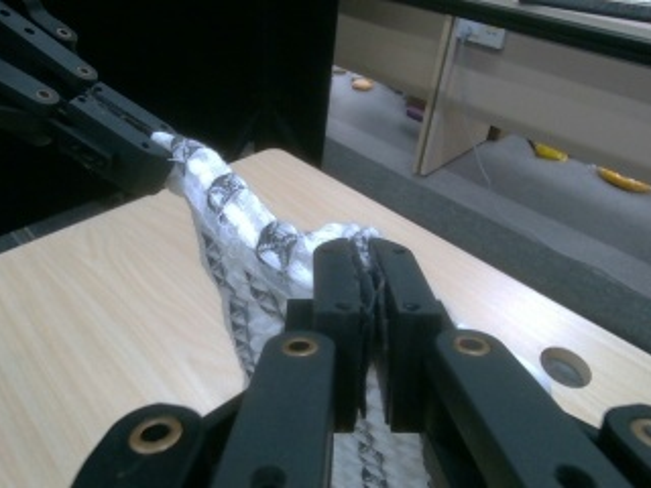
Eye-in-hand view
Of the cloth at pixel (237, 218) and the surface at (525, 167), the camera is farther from the surface at (525, 167).
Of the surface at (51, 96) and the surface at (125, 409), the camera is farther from the surface at (125, 409).
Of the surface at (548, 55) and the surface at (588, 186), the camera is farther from the surface at (588, 186).
